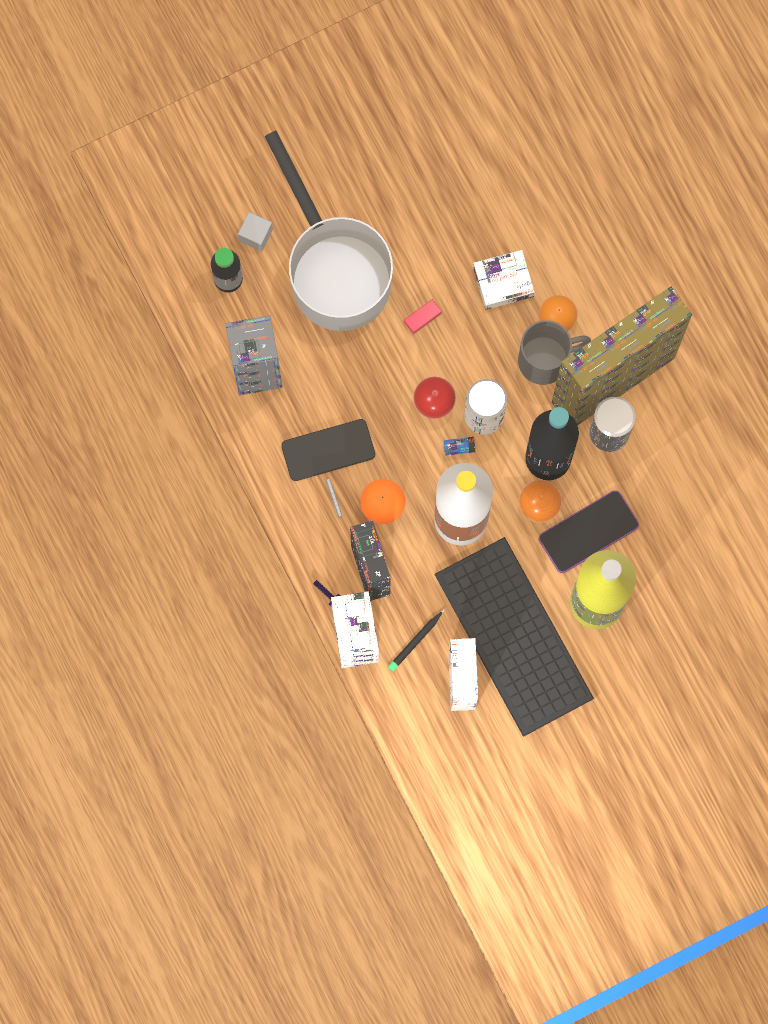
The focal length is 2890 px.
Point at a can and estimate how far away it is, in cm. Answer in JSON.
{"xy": [612, 424], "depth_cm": 464.4}
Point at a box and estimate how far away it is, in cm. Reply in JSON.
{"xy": [370, 560], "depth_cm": 454.9}
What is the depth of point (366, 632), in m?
4.553
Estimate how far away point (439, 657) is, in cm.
469.4
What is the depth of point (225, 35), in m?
5.753
